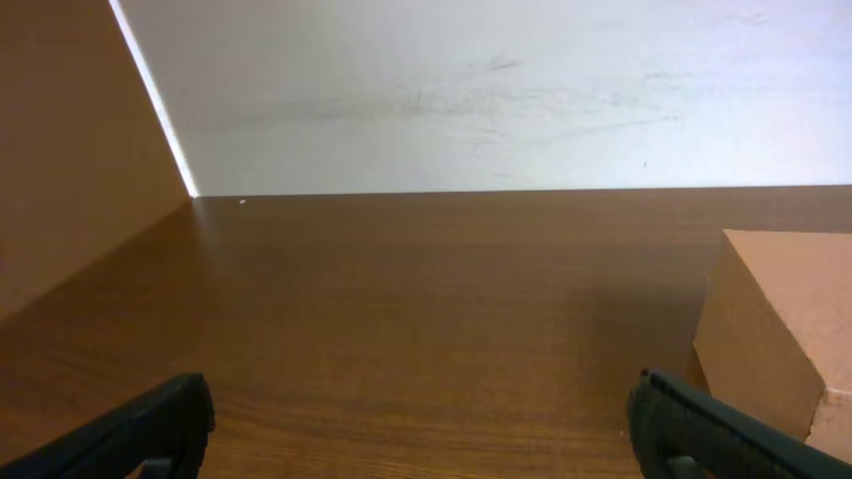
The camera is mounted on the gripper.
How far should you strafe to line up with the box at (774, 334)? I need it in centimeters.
17 cm right
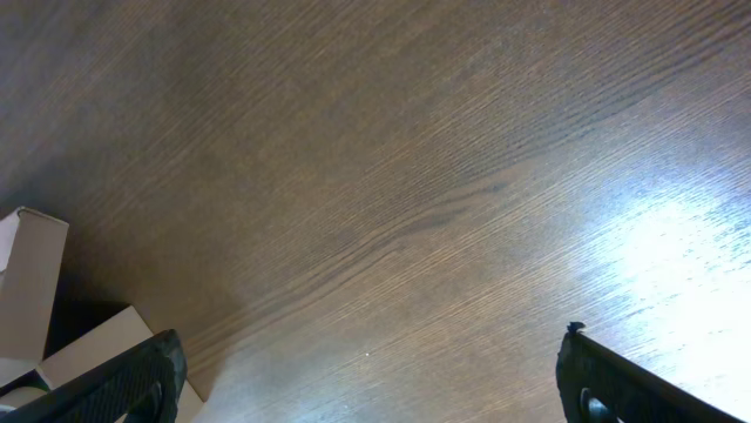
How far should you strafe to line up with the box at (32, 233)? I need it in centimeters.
31 cm left
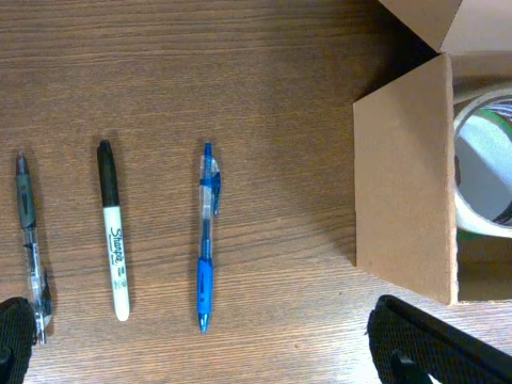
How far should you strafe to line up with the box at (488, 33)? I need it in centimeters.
15 cm right
